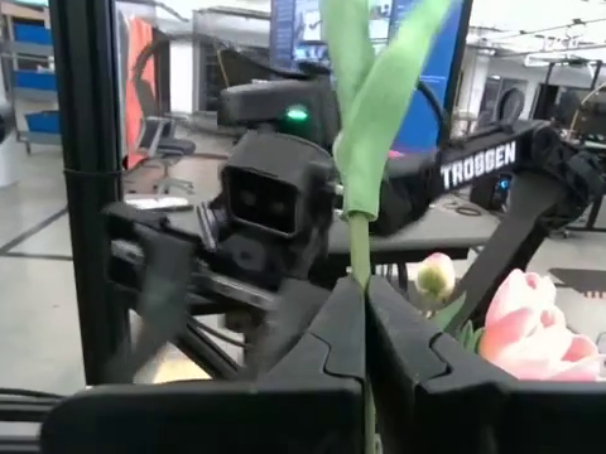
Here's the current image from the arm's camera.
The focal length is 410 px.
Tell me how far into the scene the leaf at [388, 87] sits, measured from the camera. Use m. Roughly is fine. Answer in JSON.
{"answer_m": 0.11}
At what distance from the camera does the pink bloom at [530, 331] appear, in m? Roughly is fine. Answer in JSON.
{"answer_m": 0.18}
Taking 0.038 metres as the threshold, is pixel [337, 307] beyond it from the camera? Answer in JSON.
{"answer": true}
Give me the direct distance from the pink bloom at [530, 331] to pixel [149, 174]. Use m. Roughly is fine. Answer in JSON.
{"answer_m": 3.66}
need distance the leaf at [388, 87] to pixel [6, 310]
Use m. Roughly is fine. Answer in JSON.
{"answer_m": 2.55}
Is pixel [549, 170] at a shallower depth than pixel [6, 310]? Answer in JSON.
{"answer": true}
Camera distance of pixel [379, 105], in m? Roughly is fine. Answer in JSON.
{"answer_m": 0.11}
